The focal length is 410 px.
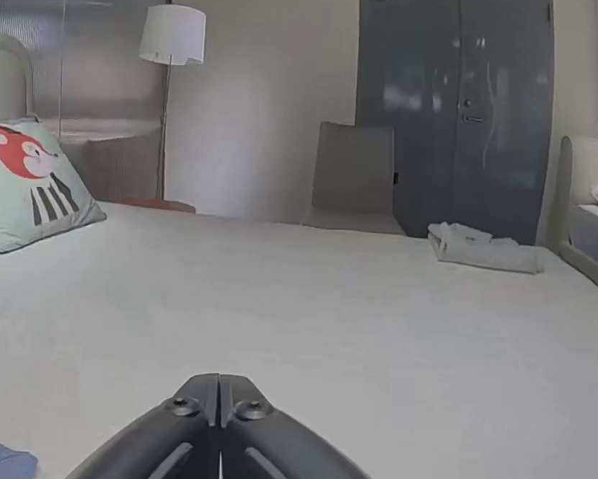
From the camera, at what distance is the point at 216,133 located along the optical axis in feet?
9.195

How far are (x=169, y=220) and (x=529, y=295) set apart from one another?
101.8 cm

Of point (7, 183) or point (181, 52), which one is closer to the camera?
point (7, 183)

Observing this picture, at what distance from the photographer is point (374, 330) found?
66.8 centimetres

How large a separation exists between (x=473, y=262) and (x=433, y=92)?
194.7 cm

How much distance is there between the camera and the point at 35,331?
20.58 inches

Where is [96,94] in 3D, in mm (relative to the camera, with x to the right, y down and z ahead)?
(-1066, -766, 1900)

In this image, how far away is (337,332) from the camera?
2.138 feet

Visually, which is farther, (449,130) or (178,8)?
(449,130)

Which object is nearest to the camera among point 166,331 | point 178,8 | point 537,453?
point 537,453

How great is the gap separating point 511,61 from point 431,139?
32.38 inches

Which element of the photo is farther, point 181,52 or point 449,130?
point 449,130

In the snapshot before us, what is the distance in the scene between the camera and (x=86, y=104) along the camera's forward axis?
71.93 inches

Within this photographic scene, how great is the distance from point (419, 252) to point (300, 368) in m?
0.659

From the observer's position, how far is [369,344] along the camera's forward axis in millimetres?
628

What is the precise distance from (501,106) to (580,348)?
2.409 metres

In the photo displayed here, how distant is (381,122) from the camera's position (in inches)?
105.94

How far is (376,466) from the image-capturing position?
1.252ft

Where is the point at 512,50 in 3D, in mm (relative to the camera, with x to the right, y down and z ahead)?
(1539, -1249, 2444)

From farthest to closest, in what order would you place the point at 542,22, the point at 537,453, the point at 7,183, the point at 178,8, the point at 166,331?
the point at 542,22 → the point at 178,8 → the point at 7,183 → the point at 166,331 → the point at 537,453

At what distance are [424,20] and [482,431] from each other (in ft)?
8.925

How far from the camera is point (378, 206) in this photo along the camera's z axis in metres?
1.903

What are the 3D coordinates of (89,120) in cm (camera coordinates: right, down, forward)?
(-108.1, -61.1, 187.1)
